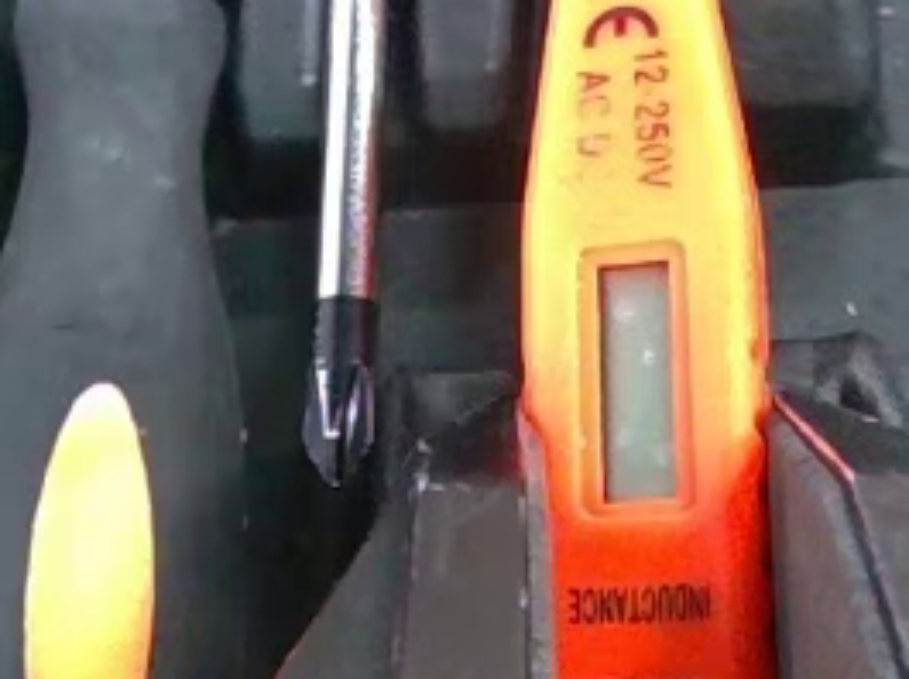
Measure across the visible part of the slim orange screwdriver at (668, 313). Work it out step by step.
Real size ≈ 1.6 cm
Edge pixels: (521, 321), (761, 309)
Size in the image = √((761 − 521)² + (321 − 309)²) = 240 px
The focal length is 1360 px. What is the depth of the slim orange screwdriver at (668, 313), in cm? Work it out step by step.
Depth = focal length × real size / size in the image = 1360 × 1.6 / 240 = 9.1 cm
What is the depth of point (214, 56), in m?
0.11
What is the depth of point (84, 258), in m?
0.10
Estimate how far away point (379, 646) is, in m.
0.07
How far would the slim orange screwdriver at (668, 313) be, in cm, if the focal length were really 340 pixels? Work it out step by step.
Depth = focal length × real size / size in the image = 340 × 1.6 / 240 = 2.3 cm
